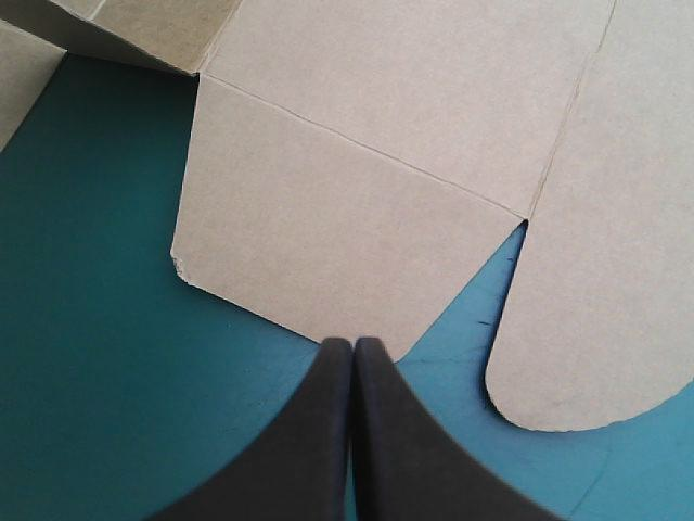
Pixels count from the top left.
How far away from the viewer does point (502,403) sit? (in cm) Somewhere near 24.1 cm.
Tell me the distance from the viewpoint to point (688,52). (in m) That's 0.291 m.
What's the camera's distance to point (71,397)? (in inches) 9.7 in, roughly.
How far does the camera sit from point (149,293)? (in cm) I'd say 25.9 cm.
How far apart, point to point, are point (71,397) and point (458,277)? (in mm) I'd say 187 mm.
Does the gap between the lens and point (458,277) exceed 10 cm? yes
